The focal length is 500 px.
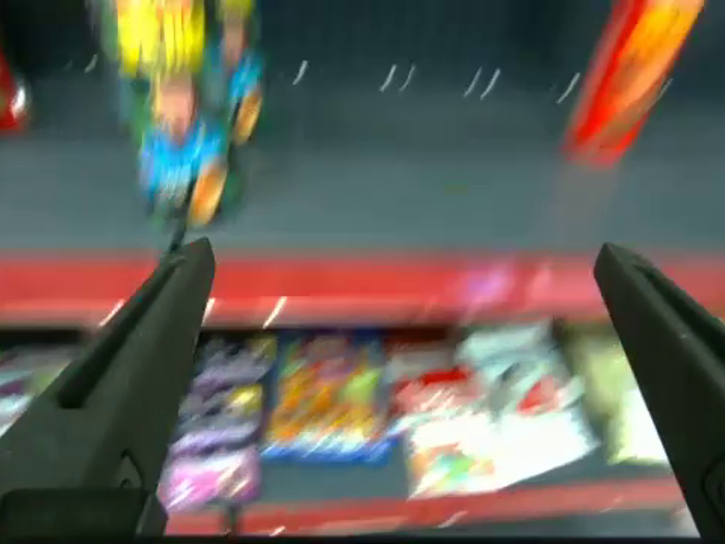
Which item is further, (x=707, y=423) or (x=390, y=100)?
(x=390, y=100)

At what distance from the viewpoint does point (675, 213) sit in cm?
40.1

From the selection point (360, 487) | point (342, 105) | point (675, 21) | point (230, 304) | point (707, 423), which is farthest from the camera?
point (360, 487)

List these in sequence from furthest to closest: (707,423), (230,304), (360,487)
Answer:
(360,487), (230,304), (707,423)

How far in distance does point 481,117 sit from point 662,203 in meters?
0.193

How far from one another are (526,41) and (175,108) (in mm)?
420

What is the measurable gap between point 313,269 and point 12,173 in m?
0.247

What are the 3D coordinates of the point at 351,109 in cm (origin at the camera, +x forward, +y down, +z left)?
(50.2, -16.3, 1.1)

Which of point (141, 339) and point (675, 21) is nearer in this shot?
point (141, 339)

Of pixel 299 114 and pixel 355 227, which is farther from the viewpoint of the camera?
pixel 299 114

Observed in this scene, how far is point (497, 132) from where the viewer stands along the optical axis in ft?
1.601

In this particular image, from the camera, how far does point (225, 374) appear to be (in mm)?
708

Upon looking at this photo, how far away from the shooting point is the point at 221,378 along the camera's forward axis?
0.702m

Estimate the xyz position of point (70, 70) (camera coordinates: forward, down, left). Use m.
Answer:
(0.517, -0.208, 0.302)

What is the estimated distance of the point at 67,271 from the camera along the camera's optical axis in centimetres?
31.8

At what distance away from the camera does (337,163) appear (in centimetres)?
42.0

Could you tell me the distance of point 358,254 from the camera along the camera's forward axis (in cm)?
33.1

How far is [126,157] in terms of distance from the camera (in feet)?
1.309

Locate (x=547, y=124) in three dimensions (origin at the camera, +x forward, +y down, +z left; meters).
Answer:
(0.510, -0.152, -0.192)

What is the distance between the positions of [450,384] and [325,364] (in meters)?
0.181

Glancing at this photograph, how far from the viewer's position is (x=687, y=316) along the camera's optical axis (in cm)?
9.9

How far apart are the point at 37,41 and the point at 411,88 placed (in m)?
0.388
